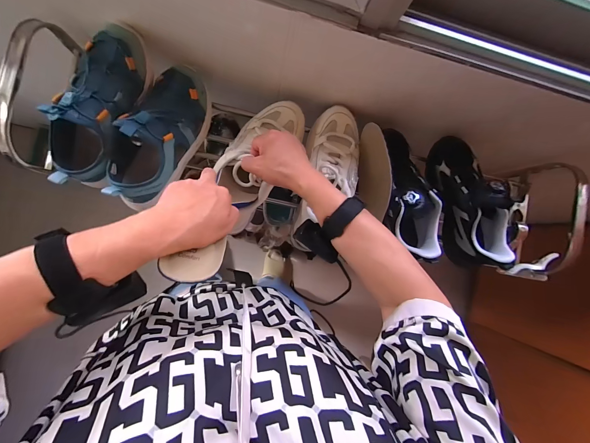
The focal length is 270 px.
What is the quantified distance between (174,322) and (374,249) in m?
0.246

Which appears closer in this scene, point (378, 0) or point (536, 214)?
point (378, 0)

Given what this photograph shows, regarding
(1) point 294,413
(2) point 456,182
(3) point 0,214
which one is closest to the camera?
(1) point 294,413

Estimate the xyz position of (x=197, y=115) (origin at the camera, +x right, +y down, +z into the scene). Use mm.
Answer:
(-168, -183, 460)

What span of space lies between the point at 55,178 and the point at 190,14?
16.85 inches

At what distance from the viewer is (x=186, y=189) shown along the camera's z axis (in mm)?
302

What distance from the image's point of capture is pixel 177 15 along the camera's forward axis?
1.821ft

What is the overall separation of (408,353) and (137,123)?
1.463ft

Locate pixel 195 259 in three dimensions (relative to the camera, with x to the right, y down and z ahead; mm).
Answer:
(-111, 42, 294)

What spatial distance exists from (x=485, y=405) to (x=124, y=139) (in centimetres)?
55.1

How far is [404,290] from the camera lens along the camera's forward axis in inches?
12.02

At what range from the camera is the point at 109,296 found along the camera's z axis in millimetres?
269

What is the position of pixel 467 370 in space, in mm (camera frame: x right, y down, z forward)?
(160, 138, 246)

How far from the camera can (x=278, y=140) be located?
35.4 cm

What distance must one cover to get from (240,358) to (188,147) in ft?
1.213

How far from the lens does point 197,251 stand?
304 mm

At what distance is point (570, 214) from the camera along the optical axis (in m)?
0.497

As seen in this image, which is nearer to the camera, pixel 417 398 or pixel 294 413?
pixel 294 413

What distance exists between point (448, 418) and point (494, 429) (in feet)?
0.112

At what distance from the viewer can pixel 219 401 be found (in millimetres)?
198

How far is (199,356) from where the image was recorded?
8.54 inches

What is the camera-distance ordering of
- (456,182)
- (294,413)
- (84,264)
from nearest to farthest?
1. (294,413)
2. (84,264)
3. (456,182)

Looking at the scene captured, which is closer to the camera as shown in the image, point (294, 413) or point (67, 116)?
point (294, 413)
